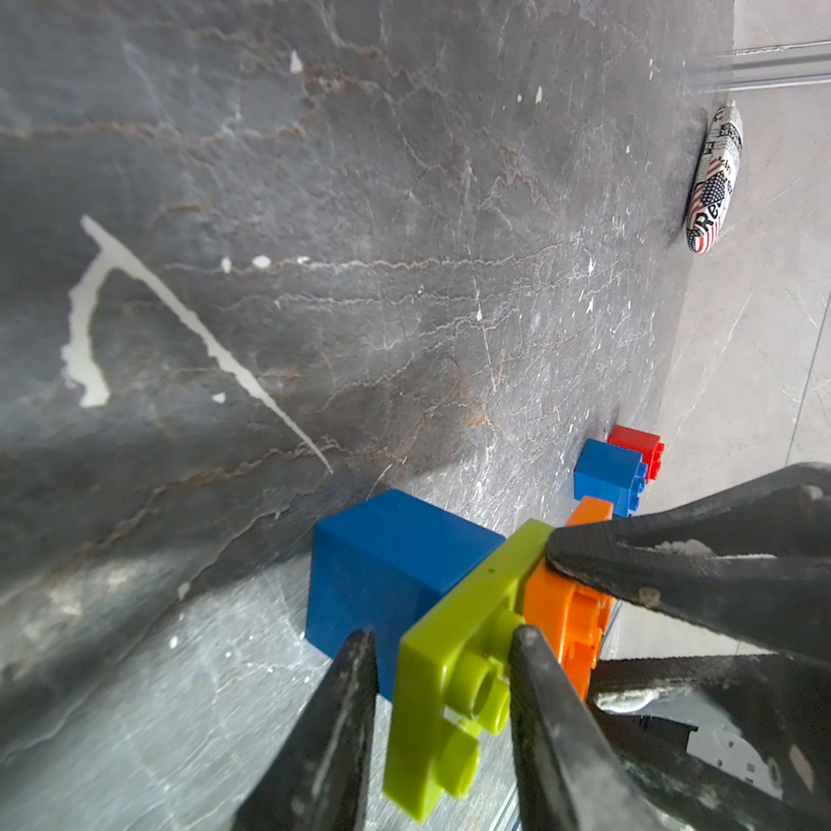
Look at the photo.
Operator: In a list sorted by increasing x-coordinate, would an object exactly at the image centre come after or before the orange oblong brick at pixel 569,610? Return JSON.
Robot: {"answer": "before"}
Operator: From the camera's view, would pushing the orange oblong brick at pixel 569,610 on its right side make it slide toward the blue brick at pixel 394,552? Return JSON.
Robot: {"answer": "yes"}
